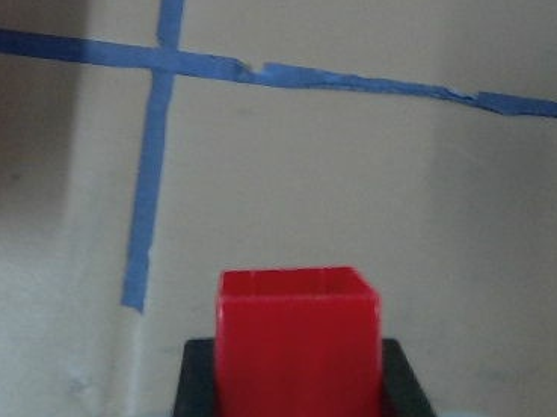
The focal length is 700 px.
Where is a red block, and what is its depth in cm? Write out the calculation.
Position in the image: (299, 331)
Edges: (215, 379), (381, 379)
Apparent span = 381 - 215 = 166 px
Physical span ~ 3.2 cm
Depth = focal length * physical span / apparent span = 700 * 3.2 / 166 = 13.5 cm
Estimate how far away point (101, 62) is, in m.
0.294
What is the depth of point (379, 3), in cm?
29.2
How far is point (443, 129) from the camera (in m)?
0.292
